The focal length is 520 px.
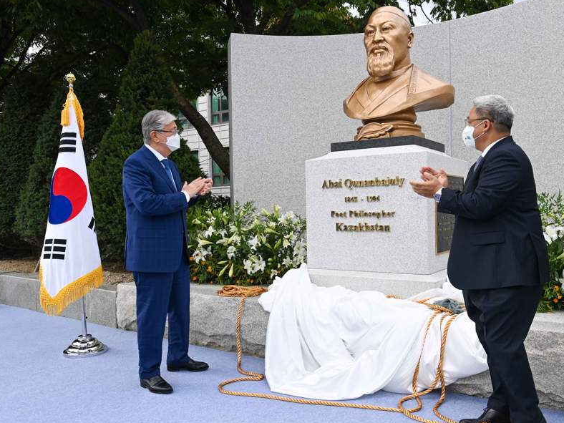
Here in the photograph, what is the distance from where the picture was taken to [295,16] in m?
8.70

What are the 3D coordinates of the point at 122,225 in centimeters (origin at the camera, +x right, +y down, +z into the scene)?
(-195, 17, 629)

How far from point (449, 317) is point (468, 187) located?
1.13 meters

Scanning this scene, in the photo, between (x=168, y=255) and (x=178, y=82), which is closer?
(x=168, y=255)

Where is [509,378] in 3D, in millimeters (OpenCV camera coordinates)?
(1054, 775, 2390)

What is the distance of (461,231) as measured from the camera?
258cm

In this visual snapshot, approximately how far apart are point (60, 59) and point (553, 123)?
347 inches

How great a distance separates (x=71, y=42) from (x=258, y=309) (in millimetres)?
7432

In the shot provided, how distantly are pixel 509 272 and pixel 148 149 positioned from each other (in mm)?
2398

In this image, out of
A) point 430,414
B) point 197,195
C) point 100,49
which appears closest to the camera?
point 430,414

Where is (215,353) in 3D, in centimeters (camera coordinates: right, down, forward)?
(-56, 120, 439)

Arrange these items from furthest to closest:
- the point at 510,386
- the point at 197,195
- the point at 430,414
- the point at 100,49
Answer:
the point at 100,49 → the point at 197,195 → the point at 430,414 → the point at 510,386

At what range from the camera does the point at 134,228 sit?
3.44 metres

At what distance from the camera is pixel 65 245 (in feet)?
15.0

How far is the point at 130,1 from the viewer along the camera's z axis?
879 centimetres

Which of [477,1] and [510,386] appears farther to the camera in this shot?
[477,1]

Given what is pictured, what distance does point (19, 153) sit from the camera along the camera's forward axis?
9101mm

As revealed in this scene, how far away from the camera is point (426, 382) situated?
130 inches

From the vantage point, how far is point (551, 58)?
6649 millimetres

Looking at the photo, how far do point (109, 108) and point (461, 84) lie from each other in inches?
218

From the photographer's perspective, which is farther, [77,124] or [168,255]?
[77,124]

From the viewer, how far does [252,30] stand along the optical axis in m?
9.94

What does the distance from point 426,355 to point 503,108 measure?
162 centimetres
